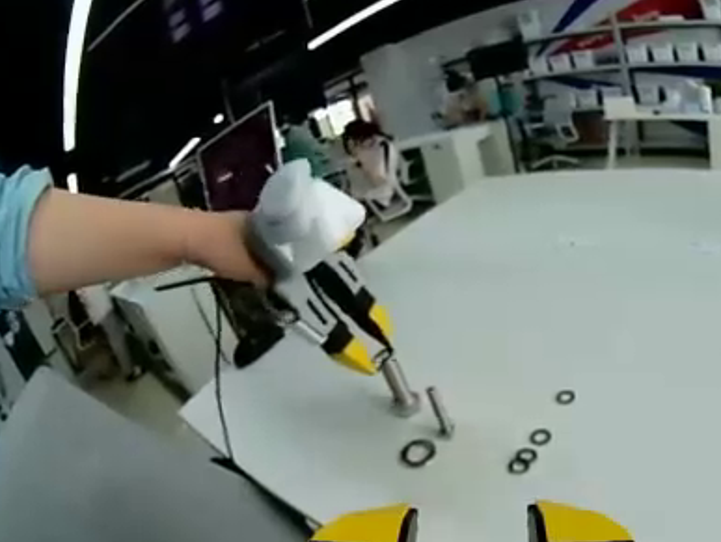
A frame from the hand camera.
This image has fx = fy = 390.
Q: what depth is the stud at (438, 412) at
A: roughly 34.8 cm
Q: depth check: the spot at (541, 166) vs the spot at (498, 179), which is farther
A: the spot at (541, 166)
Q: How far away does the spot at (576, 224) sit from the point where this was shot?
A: roughly 70.6 cm
